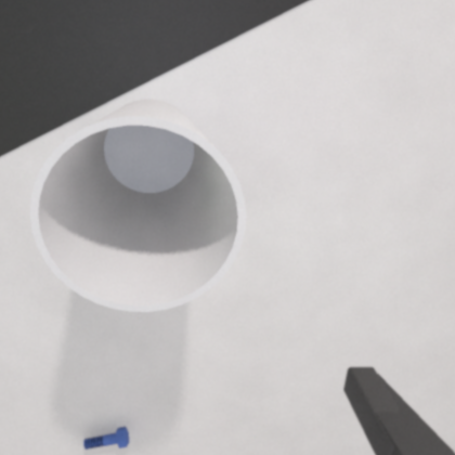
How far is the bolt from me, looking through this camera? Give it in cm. 34.0 cm
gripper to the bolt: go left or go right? left
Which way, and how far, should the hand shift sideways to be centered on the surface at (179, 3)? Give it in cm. 1.0 cm to the right
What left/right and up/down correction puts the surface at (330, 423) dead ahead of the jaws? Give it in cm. 12.6 cm to the right, 20.3 cm down
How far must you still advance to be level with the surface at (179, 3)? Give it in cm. 16.7 cm
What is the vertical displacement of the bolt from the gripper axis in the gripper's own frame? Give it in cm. 21.1 cm down
